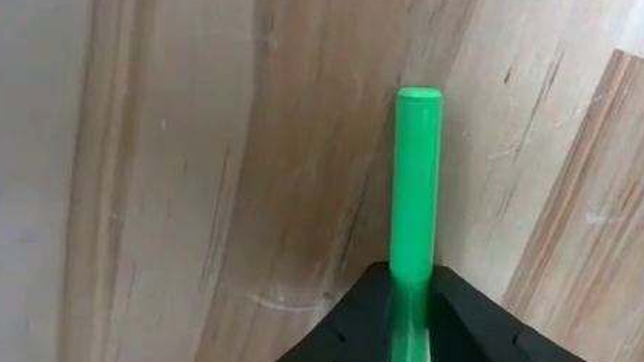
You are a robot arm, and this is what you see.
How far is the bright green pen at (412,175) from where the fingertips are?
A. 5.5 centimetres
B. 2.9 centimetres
B
